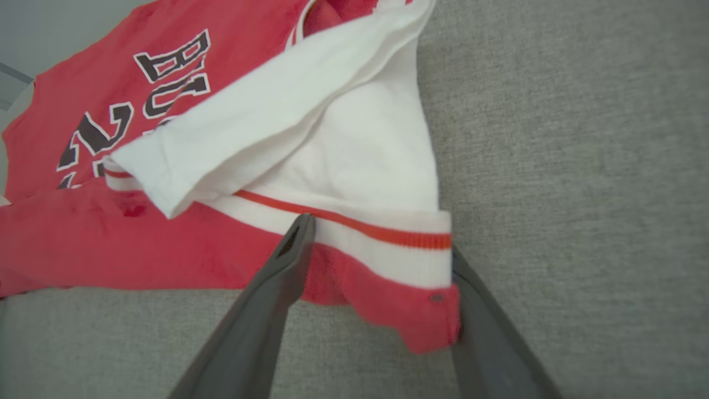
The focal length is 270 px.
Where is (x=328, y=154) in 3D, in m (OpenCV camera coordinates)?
(-0.008, -0.015, 0.095)

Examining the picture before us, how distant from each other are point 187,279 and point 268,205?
0.056 m

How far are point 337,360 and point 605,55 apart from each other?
0.477ft

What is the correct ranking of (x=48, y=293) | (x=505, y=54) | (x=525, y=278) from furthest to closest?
(x=48, y=293) > (x=505, y=54) > (x=525, y=278)

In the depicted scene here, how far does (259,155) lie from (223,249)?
4.7cm

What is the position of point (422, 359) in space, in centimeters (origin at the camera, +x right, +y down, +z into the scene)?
(2.3, 5.3, 8.8)

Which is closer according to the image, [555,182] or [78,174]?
[555,182]

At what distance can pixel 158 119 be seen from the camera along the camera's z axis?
165mm

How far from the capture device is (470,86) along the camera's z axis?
106 millimetres

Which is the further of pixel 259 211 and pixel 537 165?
pixel 259 211

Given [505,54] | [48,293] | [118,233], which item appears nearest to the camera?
[505,54]

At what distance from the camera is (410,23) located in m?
0.089

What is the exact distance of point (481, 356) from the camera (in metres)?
0.060

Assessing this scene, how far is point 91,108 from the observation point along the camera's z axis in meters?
0.204

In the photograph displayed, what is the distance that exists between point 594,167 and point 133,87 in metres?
0.266

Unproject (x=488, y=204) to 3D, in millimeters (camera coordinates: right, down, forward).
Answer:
(47, 2, 92)

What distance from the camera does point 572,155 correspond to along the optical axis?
0.088m

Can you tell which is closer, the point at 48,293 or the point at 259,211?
the point at 259,211

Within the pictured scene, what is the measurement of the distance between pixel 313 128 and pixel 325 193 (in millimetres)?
25

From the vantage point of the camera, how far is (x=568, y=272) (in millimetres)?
81

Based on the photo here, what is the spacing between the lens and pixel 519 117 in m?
0.096

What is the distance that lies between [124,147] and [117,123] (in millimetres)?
98

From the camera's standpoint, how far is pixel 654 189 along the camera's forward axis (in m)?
0.078
